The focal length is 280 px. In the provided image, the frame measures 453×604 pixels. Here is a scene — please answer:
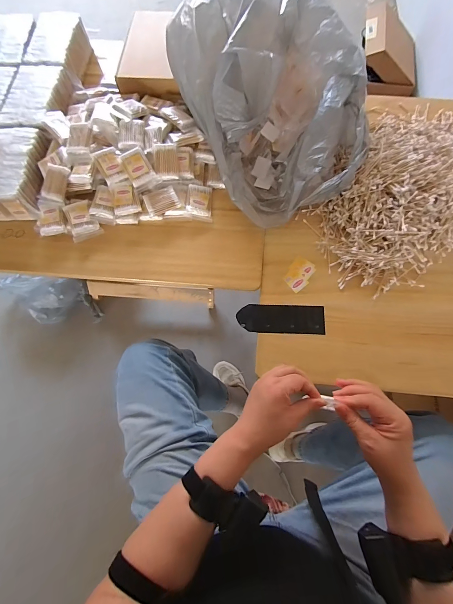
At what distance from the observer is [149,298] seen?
1.049 metres

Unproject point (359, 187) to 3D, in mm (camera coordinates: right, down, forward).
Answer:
(285, -246, 595)

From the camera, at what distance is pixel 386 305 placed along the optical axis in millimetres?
571

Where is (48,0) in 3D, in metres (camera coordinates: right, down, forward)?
(-1.042, -1.759, 1.619)

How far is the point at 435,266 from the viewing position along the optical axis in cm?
59.1

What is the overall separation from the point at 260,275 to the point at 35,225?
1.735 ft

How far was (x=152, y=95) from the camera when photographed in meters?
0.700

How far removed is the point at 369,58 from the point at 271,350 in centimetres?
150.6

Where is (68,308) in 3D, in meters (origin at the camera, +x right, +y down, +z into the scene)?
(-0.589, 0.023, 1.034)

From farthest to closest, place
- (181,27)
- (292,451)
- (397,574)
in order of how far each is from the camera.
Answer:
(292,451) > (181,27) > (397,574)

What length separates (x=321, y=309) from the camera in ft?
1.888

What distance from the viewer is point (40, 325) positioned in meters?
1.019

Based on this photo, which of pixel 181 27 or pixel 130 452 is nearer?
pixel 130 452

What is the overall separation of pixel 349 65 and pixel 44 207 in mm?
713

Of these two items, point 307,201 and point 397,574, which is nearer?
point 397,574

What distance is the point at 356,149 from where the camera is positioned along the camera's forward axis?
0.578m

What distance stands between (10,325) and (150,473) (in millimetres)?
891

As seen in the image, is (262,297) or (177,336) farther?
(177,336)

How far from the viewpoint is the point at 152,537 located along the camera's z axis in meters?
0.304

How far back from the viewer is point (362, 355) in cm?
53.6

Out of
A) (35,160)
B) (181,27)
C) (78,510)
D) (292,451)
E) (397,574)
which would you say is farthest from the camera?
(78,510)

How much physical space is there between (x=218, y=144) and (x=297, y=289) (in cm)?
34.8

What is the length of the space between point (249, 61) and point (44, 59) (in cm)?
55.3
